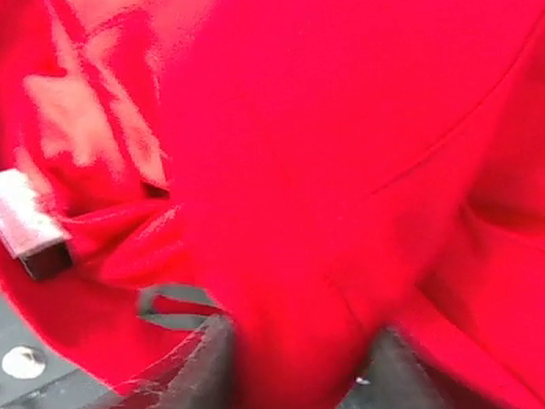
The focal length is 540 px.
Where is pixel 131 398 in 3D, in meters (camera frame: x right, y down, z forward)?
(-0.024, 0.033, 0.089)

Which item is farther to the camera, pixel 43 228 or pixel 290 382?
pixel 43 228

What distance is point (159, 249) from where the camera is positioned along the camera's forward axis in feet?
0.666

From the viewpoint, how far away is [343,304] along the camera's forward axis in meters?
0.123

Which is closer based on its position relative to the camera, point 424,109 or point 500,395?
point 424,109

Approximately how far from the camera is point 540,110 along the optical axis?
0.604 ft

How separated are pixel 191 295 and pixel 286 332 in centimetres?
8.6

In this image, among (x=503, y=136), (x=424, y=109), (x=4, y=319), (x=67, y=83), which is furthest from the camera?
(x=4, y=319)

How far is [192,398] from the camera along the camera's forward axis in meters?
0.089

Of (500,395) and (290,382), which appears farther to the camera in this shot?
(500,395)

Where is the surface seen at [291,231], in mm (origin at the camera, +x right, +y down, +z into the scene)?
(4, 6, 117)

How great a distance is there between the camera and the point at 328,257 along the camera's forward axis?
11.9cm

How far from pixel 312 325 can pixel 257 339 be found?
0.013 metres

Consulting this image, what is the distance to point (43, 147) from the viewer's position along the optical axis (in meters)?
0.214

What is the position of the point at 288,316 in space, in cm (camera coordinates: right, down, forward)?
(0.4, 2.6, 12.3)

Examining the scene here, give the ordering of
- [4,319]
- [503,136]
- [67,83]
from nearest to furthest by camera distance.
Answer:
1. [503,136]
2. [67,83]
3. [4,319]

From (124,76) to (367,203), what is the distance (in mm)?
118

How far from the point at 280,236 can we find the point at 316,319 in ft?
0.072

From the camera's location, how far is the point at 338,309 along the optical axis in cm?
12.3

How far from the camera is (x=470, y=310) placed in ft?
0.652

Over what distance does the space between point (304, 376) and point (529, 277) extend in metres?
0.109

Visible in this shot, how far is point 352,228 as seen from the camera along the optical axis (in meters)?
0.118

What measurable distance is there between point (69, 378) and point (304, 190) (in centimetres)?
19.5
